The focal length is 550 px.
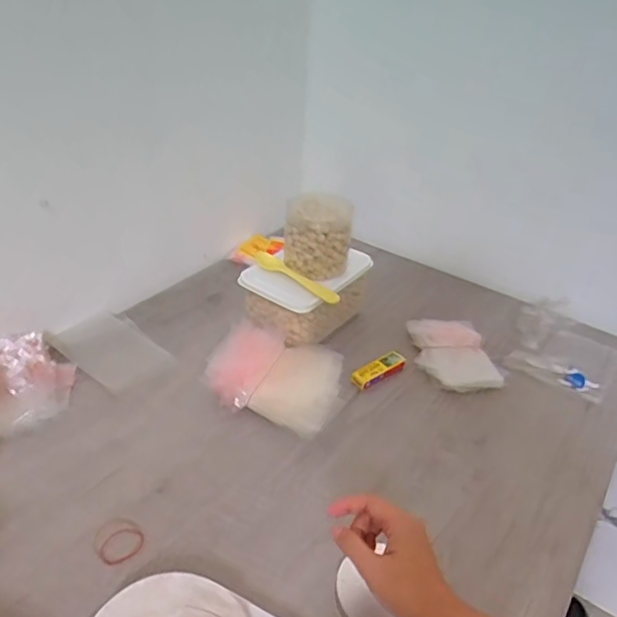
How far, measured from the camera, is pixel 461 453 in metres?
0.693

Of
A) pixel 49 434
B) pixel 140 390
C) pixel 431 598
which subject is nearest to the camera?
pixel 431 598

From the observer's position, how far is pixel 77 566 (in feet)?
1.734

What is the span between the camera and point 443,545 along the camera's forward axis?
22.61 inches

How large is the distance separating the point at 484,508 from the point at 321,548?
0.201 m

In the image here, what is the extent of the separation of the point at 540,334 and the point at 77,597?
2.422 ft

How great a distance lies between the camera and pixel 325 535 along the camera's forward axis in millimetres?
559

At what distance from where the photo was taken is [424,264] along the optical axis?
1.068 metres

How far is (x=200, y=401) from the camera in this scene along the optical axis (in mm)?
708

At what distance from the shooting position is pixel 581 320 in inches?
36.63

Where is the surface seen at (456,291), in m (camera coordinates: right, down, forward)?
(0.266, -0.030, 0.996)

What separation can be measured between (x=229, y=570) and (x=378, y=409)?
28.0 cm

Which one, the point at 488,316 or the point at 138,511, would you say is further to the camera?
the point at 488,316

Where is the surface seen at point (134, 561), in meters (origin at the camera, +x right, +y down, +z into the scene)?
(-0.169, 0.245, 0.535)

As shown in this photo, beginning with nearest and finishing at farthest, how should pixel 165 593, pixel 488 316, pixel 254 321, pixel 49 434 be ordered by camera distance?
pixel 165 593 → pixel 49 434 → pixel 254 321 → pixel 488 316

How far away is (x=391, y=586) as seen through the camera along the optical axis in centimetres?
42.1

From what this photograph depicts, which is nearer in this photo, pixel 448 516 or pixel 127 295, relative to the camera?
pixel 448 516

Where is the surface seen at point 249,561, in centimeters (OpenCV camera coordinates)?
(-5.9, 25.1, 54.8)

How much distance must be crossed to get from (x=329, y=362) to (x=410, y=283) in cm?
29.9

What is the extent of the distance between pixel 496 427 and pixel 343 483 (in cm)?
23.4

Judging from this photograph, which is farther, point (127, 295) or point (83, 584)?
point (127, 295)

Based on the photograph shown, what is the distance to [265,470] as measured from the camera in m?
0.636

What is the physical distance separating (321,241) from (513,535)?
0.431 m
